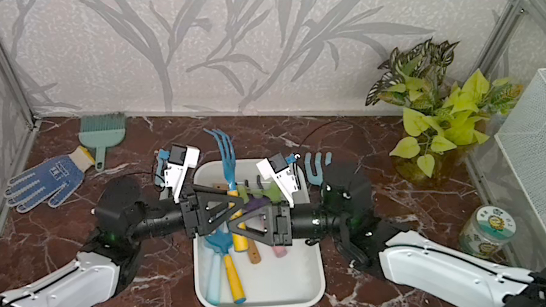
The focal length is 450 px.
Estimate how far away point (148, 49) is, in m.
1.115
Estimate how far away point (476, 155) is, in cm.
119.0
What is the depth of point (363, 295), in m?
0.912
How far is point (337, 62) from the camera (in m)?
1.150
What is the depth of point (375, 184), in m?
1.088
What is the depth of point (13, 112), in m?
1.201
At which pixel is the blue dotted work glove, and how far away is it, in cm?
(60, 176), 109.9 cm
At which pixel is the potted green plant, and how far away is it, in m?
(444, 117), 0.902 m
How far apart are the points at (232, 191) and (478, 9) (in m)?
0.748
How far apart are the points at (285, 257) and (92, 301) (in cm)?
47.3
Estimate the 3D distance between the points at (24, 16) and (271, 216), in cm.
75.5
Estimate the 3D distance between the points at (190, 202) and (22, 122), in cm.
75.1
